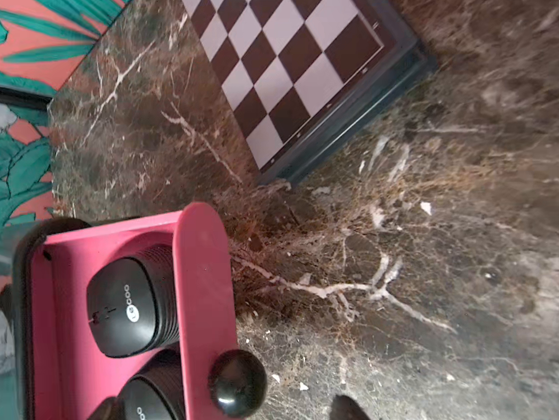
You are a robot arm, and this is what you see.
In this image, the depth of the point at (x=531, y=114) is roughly 20 centimetres.
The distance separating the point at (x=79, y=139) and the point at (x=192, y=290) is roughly 56 centimetres.
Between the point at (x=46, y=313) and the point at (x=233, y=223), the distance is 18 centimetres.
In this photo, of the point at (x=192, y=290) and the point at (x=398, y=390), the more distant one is the point at (x=398, y=390).
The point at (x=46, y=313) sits 24 centimetres from the camera.
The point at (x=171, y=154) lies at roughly 40 centimetres from the camera.
